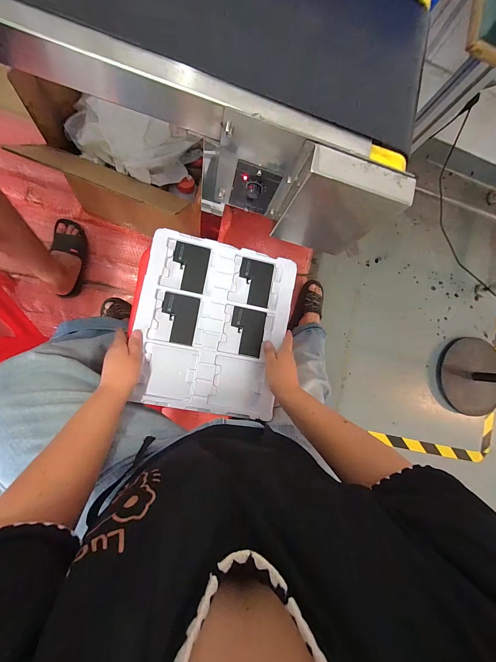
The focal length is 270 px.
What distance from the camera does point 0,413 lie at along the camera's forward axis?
37.0 centimetres

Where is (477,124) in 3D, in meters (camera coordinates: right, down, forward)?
(0.926, -0.834, 1.095)

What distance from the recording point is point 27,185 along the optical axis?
864mm

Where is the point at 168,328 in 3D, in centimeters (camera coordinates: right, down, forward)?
(-14.9, -0.5, 50.8)

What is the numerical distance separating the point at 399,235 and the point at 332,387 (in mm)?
740

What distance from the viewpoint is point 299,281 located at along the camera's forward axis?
42.31 inches

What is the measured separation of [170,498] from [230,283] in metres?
0.387

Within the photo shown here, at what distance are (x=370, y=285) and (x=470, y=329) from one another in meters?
0.564

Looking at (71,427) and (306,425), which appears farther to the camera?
(306,425)

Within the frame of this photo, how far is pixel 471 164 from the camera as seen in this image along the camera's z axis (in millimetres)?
1220

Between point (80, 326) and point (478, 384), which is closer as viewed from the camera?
point (80, 326)

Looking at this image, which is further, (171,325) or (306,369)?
(306,369)

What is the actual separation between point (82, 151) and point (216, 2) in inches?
17.83

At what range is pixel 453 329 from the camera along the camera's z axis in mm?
1219

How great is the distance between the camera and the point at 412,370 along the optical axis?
1.158 meters

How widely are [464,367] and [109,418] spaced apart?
1412mm

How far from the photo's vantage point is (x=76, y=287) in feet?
2.972

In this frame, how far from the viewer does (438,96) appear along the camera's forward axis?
51.9 cm

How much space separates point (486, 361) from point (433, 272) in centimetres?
44.6

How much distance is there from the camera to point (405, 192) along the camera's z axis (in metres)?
0.301

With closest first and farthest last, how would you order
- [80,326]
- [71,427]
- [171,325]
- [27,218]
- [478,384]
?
[71,427]
[171,325]
[80,326]
[27,218]
[478,384]

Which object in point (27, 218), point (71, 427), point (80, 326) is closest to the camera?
point (71, 427)

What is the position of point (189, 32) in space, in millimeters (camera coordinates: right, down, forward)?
(-96, -489, 446)
